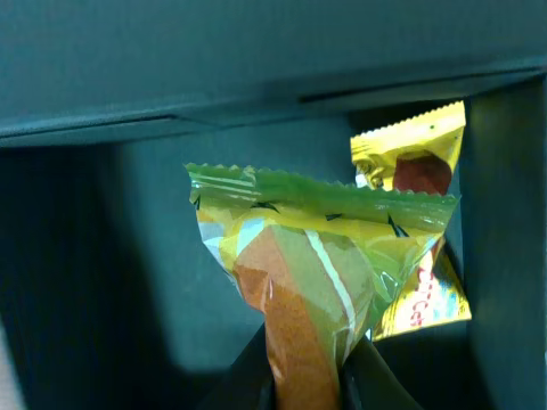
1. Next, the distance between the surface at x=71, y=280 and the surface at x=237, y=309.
8.4 centimeters.
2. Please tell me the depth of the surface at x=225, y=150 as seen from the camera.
19.6 centimeters.
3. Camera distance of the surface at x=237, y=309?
21.3 centimeters.
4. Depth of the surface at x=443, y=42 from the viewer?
9.9 centimeters.
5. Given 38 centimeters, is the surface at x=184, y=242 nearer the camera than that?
Yes.
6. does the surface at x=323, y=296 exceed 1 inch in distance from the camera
Yes.
